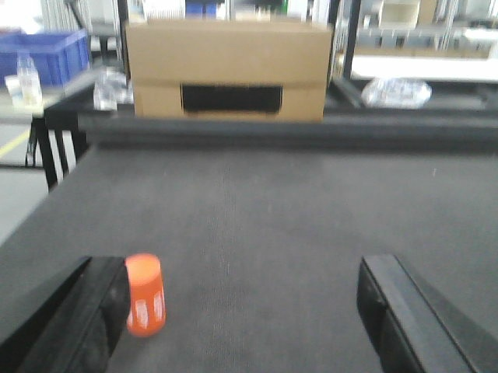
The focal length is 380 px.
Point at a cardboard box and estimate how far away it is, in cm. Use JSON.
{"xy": [226, 70], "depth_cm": 86.8}
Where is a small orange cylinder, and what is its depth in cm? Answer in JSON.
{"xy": [145, 294], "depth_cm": 41.5}
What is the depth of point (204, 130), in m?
0.903
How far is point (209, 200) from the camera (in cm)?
71.2
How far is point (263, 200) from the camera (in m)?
0.714
